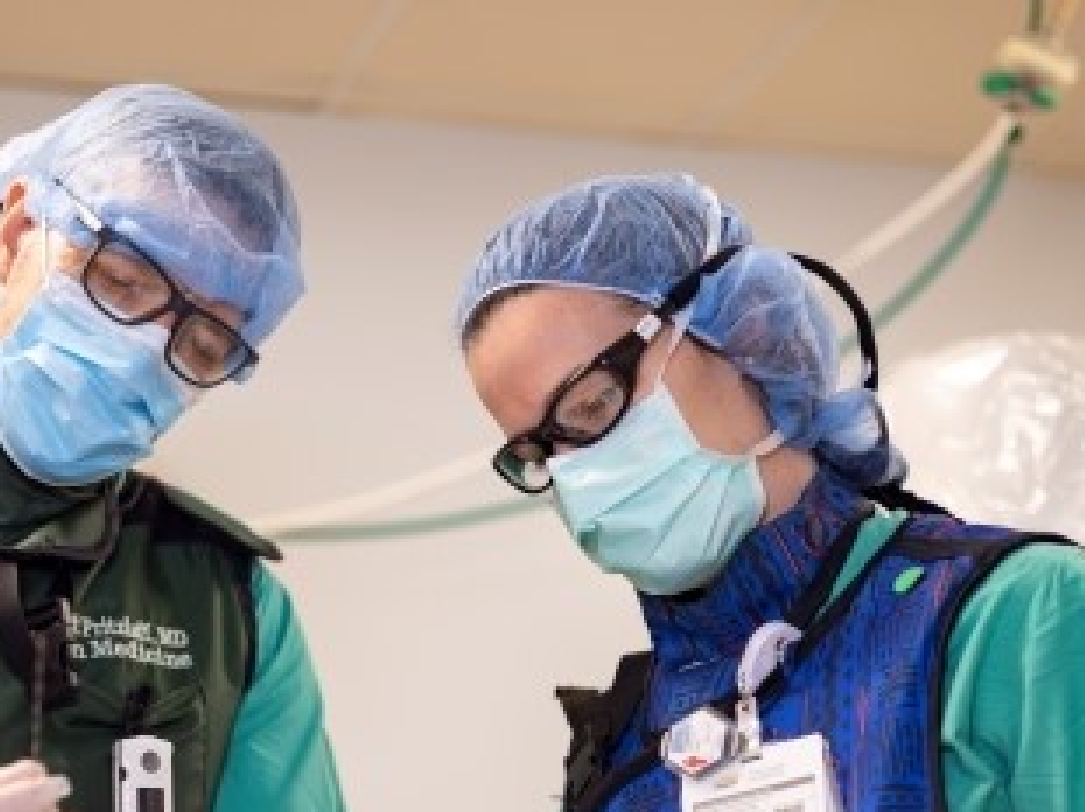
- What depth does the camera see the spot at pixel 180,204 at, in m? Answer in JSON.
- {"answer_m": 1.96}
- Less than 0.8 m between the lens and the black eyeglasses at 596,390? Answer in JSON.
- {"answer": false}
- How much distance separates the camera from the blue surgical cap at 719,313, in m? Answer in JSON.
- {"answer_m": 1.97}
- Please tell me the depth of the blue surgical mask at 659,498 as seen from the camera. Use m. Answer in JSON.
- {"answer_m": 1.95}
